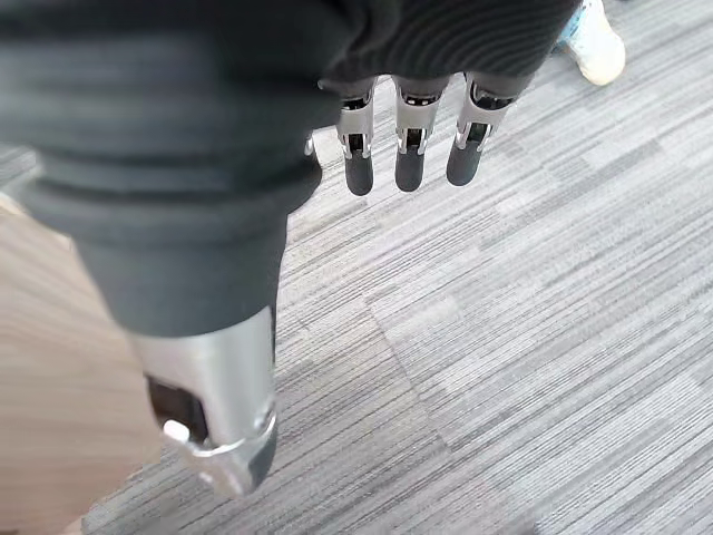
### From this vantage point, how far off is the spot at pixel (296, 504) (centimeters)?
49.9

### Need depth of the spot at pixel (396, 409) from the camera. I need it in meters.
0.520

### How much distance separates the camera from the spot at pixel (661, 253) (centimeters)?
55.5

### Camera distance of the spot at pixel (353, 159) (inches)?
6.8

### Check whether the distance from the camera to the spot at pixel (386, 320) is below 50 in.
yes

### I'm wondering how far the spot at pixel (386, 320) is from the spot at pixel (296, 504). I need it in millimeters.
295

